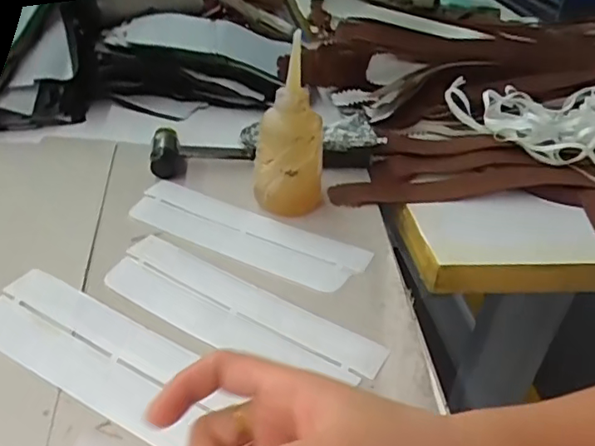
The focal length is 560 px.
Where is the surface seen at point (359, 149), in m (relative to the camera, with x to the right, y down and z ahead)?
(0.068, -0.081, 0.612)

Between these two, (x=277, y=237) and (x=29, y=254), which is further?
(x=277, y=237)

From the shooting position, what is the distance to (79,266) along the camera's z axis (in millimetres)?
440

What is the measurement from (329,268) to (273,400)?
24.7 centimetres

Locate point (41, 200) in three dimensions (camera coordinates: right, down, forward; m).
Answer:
(-0.230, -0.020, 0.499)

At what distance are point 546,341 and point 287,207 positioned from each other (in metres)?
0.86

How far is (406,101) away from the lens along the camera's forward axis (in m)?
0.68

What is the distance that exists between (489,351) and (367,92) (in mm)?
713

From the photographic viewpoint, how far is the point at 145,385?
362mm

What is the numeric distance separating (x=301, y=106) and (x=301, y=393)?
12.08 inches

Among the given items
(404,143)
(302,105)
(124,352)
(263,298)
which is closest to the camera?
(124,352)

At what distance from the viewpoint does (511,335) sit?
1.16 m

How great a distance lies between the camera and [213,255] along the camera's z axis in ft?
1.55

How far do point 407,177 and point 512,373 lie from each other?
804 mm

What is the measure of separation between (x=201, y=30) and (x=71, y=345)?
501 mm

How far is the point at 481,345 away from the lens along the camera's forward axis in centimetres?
119.0

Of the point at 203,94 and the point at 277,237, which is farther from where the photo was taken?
the point at 203,94

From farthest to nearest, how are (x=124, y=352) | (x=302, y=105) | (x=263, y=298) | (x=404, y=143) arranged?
(x=404, y=143) → (x=302, y=105) → (x=263, y=298) → (x=124, y=352)

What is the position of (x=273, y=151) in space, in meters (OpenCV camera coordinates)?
(-0.021, -0.064, 0.503)

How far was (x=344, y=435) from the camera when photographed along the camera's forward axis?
21.3cm

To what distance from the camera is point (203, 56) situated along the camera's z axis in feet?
2.25

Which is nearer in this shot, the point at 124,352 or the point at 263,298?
the point at 124,352

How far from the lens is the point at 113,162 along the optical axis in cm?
58.1
